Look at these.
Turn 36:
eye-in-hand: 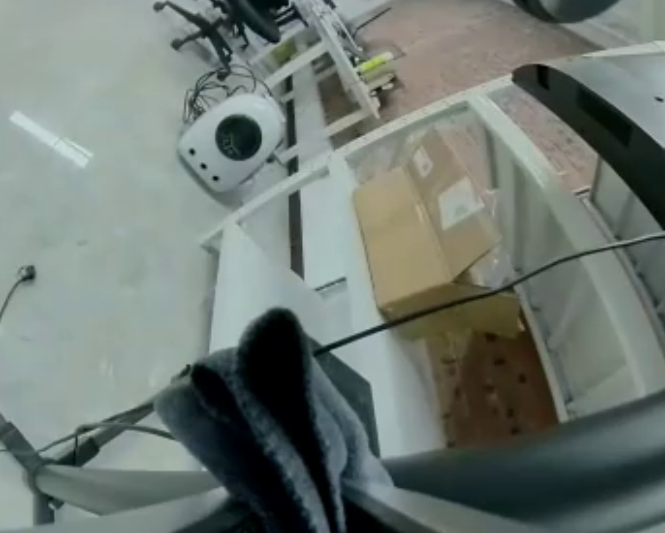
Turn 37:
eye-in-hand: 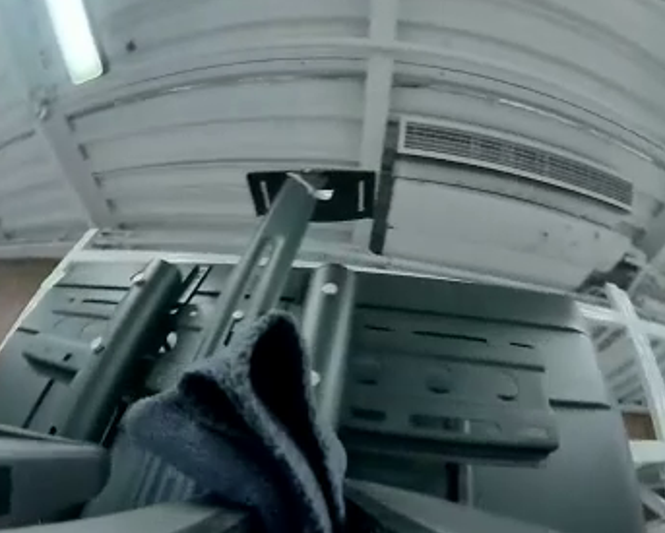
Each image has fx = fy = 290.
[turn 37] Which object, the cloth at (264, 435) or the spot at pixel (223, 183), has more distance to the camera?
spot at pixel (223, 183)

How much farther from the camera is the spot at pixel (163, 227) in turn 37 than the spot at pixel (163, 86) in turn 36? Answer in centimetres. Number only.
90.3

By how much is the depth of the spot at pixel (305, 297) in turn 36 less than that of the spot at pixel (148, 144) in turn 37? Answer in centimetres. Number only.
46.6

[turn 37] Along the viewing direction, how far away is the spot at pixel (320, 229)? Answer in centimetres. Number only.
193.4

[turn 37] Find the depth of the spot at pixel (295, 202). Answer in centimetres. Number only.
47.5

